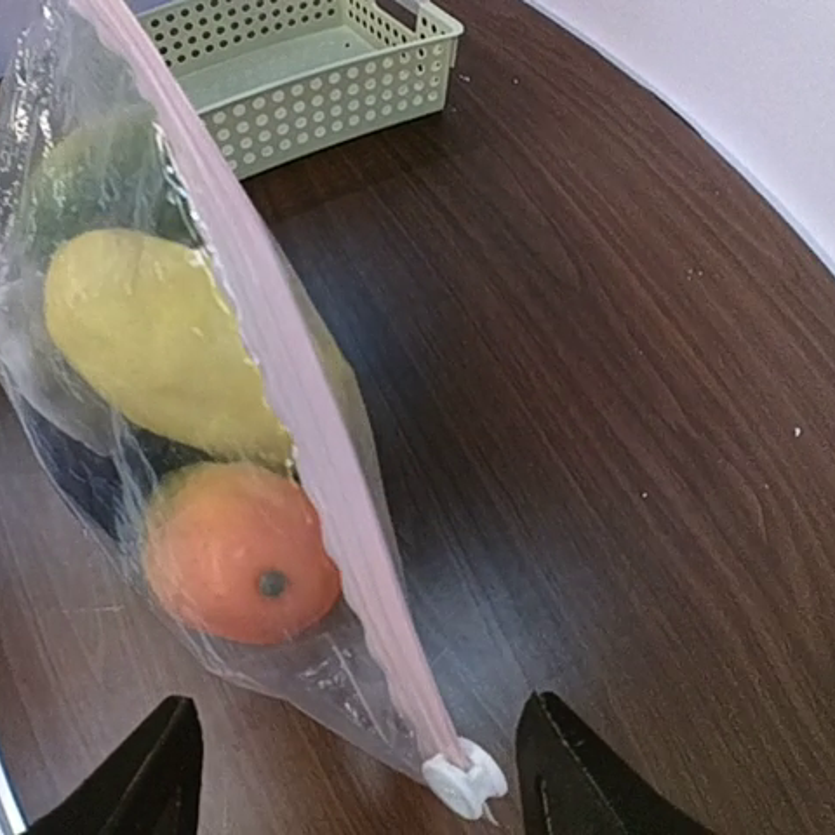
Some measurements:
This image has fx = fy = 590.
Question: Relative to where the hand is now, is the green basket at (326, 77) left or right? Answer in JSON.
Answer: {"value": "left"}

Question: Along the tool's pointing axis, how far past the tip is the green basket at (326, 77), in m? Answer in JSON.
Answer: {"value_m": 0.377}

